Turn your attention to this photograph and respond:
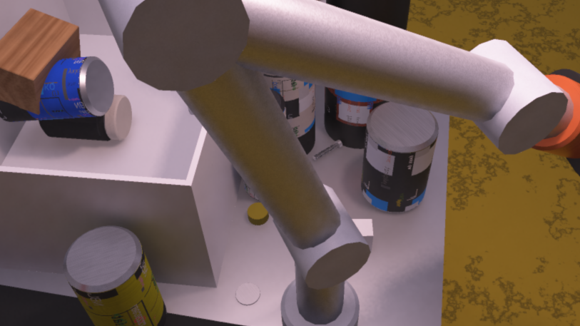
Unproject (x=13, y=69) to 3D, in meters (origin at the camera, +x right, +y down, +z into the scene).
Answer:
(-0.284, -0.096, 0.633)

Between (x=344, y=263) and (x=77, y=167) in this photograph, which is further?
(x=77, y=167)

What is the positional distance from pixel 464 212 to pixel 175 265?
3.325 ft

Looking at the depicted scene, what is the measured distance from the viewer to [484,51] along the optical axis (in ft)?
1.406

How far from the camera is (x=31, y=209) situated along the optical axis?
55.9 centimetres

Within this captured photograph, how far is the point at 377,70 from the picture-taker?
33.7 centimetres

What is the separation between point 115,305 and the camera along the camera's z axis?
52.1 cm

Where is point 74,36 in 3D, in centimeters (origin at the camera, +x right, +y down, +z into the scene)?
(-24.2, -14.2, 68.8)

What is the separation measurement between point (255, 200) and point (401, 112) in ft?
0.642

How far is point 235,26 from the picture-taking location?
0.270m

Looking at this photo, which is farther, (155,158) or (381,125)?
(155,158)

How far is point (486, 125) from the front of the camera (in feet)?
1.379

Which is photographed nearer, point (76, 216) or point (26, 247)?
point (76, 216)

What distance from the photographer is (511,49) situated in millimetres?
433

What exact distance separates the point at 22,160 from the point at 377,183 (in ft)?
1.421

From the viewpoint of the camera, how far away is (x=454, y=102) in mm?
383

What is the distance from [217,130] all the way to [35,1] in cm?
58.0
